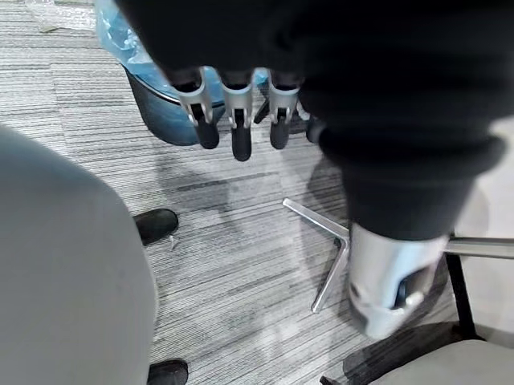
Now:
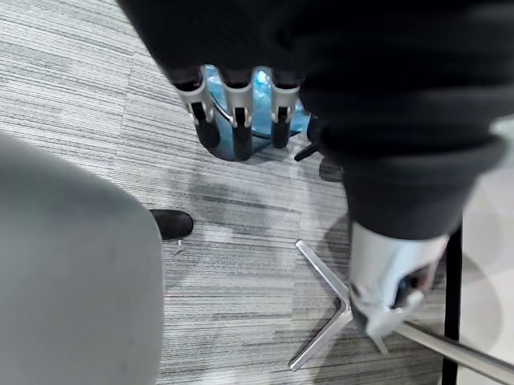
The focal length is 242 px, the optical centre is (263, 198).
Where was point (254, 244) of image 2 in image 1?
[243, 216]
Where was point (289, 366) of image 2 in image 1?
[312, 311]
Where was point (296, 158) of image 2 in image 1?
[256, 120]
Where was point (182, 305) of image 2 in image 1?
[196, 294]
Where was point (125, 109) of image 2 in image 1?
[64, 126]
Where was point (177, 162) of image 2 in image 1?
[138, 163]
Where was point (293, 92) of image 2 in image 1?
on the gripper
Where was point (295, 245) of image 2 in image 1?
[283, 204]
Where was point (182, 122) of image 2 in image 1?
[127, 120]
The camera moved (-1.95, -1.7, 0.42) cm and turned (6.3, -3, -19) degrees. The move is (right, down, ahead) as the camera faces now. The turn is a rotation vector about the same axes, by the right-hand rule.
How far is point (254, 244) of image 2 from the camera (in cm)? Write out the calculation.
Same point in image 1: (243, 216)
Lens distortion: small
Without the rotation = (243, 216) rotated by (-6.3, 3, 19) degrees = (246, 237)
Parallax in x = 246 − 254 = -8 px, too small to triangulate
Estimated depth ≈ 61.2 cm
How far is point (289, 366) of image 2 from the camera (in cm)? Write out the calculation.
Same point in image 1: (312, 311)
Lens distortion: small
Without the rotation = (312, 311) rotated by (-6.3, 3, 19) degrees = (282, 359)
Parallax in x = 282 − 289 = -7 px, too small to triangulate
Estimated depth ≈ 61.4 cm
